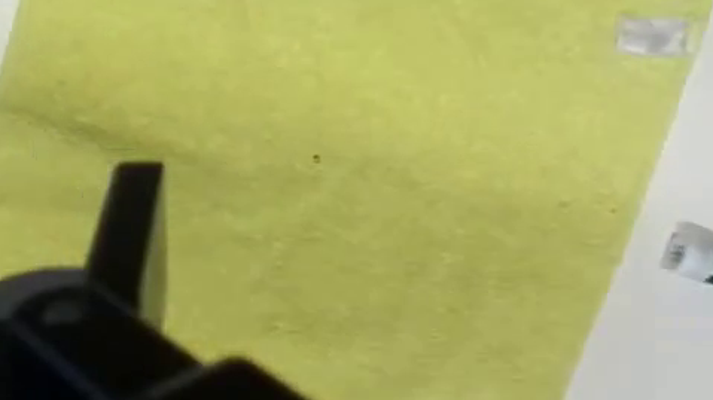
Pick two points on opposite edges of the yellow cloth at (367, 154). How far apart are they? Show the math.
True size ≈ 31.2 cm
Edge pixels: (5, 58), (630, 225)
Size in the image = √((630 - 5)² + (225 - 58)²) = 647 px
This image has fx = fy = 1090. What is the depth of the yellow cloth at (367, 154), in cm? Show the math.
Depth = focal length · true size / size in the image = 1090 · 31.2 / 647 = 52.6 cm
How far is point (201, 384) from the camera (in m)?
0.10
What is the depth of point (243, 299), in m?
0.53
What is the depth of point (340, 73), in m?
0.52
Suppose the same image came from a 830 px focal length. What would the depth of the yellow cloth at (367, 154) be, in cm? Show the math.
Depth = focal length · true size / size in the image = 830 · 31.2 / 647 = 40.0 cm
